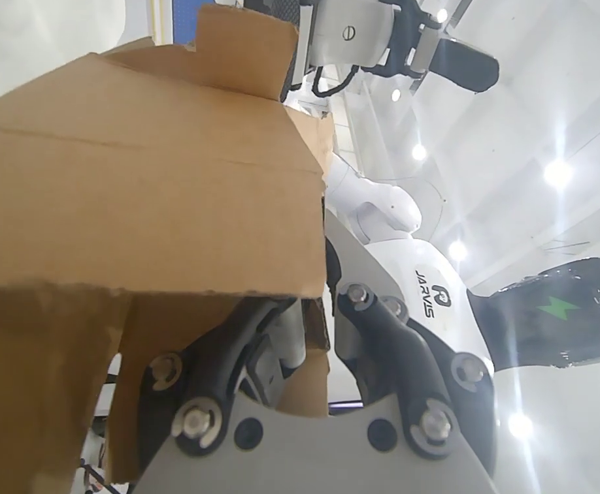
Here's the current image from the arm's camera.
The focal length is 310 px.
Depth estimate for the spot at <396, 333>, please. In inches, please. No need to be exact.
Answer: 3 inches.
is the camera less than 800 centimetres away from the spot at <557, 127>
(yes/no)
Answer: Yes.
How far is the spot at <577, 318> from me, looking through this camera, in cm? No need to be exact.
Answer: 46 centimetres.
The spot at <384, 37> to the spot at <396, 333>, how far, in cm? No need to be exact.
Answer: 18 centimetres.
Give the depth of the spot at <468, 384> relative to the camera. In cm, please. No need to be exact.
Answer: 7 centimetres.
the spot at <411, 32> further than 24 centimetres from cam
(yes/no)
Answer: No.
